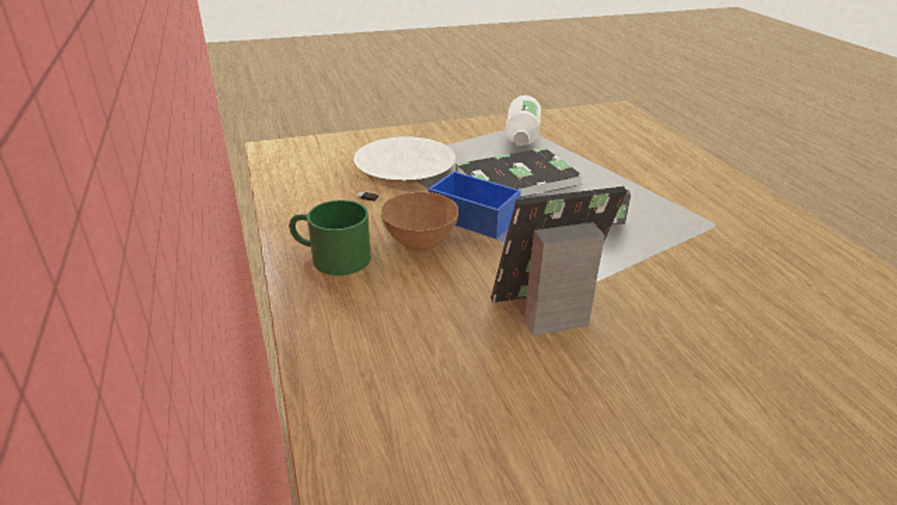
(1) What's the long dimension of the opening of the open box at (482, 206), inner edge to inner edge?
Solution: approx. 4.8 inches
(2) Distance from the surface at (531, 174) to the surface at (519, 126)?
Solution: approx. 6.0 inches
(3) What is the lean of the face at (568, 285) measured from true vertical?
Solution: approx. 0°
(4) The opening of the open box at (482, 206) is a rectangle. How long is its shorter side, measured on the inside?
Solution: approx. 2.8 inches
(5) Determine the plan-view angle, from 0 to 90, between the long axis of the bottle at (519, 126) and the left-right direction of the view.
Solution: approx. 81°
